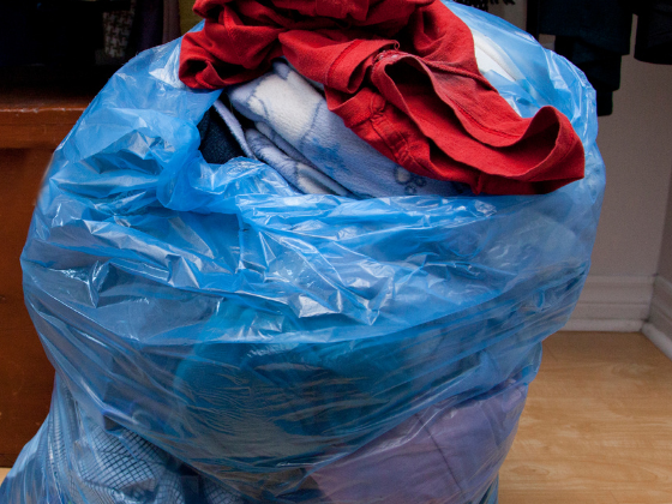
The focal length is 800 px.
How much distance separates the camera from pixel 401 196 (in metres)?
0.64

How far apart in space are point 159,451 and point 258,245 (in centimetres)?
21

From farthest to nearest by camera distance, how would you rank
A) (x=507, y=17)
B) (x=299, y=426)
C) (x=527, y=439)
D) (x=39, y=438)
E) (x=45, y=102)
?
(x=507, y=17) > (x=527, y=439) > (x=45, y=102) > (x=39, y=438) > (x=299, y=426)

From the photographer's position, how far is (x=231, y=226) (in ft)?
2.06

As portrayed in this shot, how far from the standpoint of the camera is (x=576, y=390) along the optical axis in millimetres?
1241

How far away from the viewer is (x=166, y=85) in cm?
73

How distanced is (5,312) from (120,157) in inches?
15.4

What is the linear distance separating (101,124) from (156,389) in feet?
0.74

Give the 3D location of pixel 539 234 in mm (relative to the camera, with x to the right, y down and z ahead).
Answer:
(152, -13, 633)

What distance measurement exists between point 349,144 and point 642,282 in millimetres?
1004

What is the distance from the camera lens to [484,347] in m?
0.63

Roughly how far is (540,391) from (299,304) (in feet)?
2.48

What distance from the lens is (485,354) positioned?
25.2 inches

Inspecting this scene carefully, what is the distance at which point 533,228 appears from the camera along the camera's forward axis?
0.63 metres

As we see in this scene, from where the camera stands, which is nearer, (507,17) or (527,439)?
(527,439)

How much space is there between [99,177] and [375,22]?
0.85 feet

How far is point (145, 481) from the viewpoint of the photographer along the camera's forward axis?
647 millimetres

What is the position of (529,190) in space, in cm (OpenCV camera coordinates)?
(14, -5, 62)

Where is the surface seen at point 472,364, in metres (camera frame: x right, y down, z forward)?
(0.10, 0.09, 0.63)

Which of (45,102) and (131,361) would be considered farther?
(45,102)

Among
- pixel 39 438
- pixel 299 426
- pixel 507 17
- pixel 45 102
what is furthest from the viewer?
pixel 507 17

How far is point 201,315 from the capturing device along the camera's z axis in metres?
0.59

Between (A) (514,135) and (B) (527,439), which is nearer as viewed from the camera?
(A) (514,135)
